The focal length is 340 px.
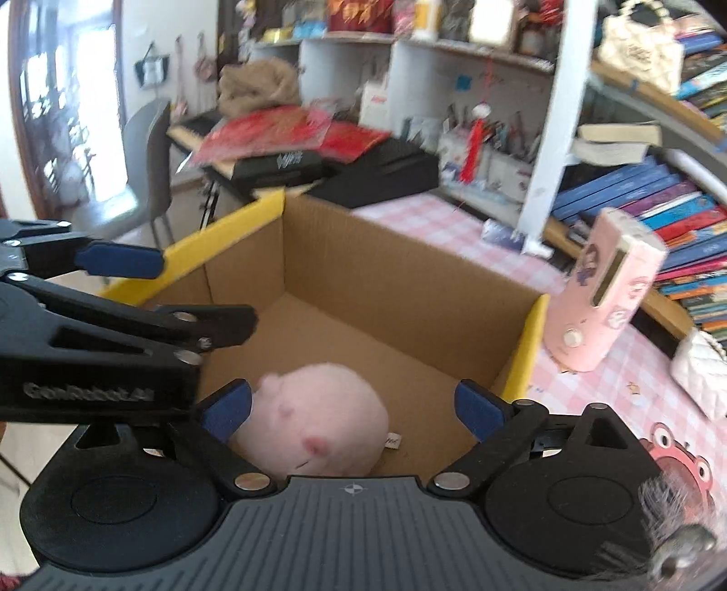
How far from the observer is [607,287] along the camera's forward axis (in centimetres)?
24.3

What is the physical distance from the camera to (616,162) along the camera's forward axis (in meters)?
0.352

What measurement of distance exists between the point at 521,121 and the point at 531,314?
0.613 metres

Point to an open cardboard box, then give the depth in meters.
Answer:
(364, 255), 0.282 meters

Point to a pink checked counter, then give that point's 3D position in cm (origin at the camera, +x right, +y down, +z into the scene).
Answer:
[409,214], at (9.4, -14.4, 53.9)

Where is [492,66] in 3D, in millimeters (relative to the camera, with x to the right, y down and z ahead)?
(351, -587, 642)

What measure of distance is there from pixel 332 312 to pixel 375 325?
1.91 inches

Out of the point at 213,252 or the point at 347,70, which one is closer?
the point at 213,252

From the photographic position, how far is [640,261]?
215 mm

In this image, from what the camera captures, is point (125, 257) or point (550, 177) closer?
point (125, 257)

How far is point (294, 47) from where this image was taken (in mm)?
976

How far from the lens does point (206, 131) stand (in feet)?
2.747

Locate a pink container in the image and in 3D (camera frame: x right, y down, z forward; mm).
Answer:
(605,291), at (230, -9, 246)

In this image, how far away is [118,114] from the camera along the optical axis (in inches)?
63.54

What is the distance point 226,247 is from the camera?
0.861 ft

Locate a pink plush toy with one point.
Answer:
(318, 423)

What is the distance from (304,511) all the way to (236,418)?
0.067 m

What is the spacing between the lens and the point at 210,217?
1216 millimetres

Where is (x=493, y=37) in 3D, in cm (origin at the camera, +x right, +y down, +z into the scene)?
(19.9, -37.3, 33.8)

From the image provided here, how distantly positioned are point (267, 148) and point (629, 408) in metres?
0.731

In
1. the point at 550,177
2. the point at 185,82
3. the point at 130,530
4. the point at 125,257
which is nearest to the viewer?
the point at 130,530
